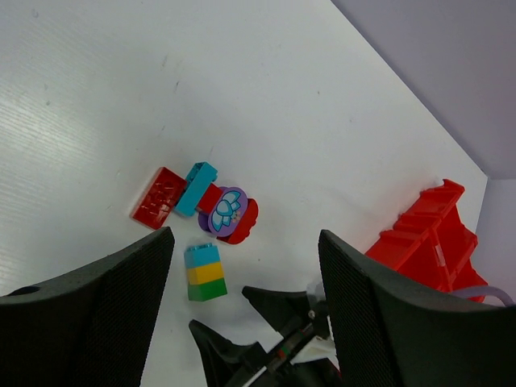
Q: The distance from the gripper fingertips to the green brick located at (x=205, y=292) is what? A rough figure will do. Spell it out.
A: Twenty-three centimetres
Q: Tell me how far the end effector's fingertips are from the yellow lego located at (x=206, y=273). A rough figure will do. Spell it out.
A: Twenty-two centimetres
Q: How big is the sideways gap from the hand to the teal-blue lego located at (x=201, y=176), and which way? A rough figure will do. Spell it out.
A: Six centimetres left
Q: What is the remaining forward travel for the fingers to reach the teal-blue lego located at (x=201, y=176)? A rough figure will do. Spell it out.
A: Sixteen centimetres
